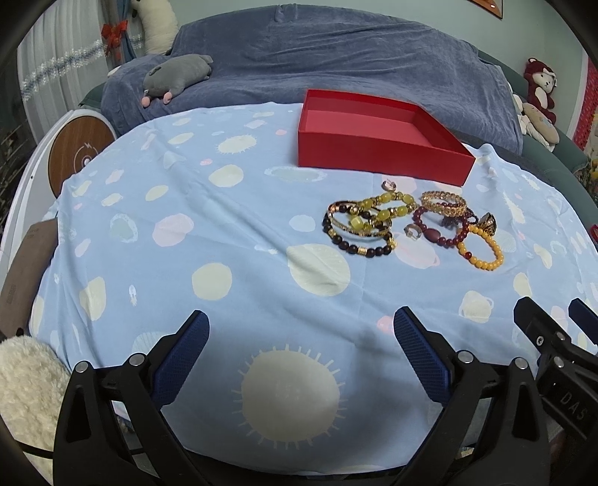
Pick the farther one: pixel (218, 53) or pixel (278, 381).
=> pixel (218, 53)
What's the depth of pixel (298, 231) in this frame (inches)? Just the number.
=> 8.1
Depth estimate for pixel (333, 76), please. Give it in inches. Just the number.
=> 35.0
